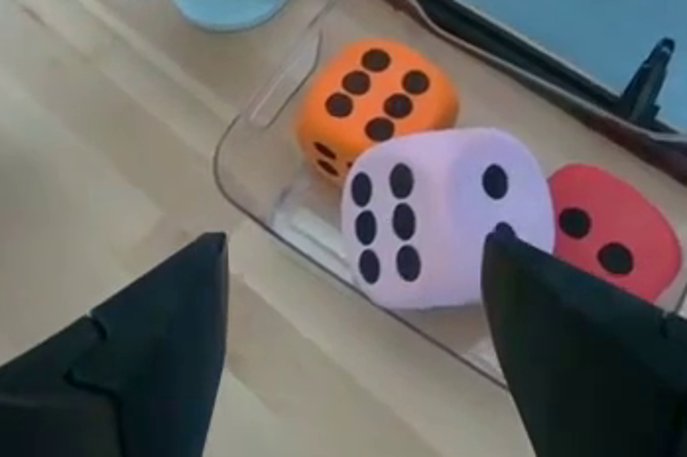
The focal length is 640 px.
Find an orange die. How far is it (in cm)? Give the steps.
Pixel: (378, 103)
Opposite edges: (298, 135), (438, 65)
Apparent span = sqrt((438 - 298)^2 + (135 - 65)^2) = 157 px
True span ≈ 9.8 cm
Depth = focal length * true span / apparent span = 640 * 9.8 / 157 = 39.9 cm
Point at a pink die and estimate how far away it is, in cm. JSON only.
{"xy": [439, 215], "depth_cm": 28.7}
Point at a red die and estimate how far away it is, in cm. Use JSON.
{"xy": [613, 229], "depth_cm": 34.5}
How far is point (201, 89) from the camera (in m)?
0.503
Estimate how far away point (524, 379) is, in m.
0.092
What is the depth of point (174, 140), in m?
0.487
